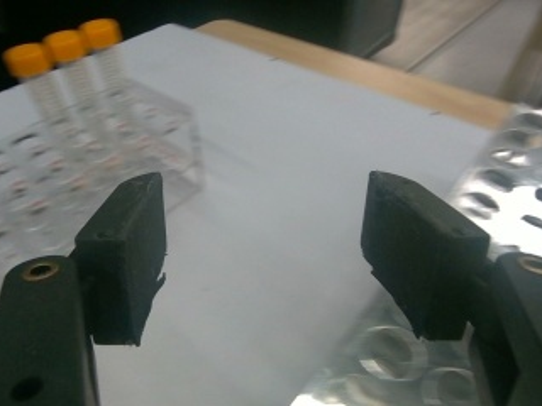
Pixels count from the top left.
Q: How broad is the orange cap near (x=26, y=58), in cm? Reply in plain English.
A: For the orange cap near (x=26, y=58), the width is 2.1 cm.
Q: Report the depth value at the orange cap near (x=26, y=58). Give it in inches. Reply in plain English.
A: In this image, the depth of the orange cap near (x=26, y=58) is roughly 8.1 in.
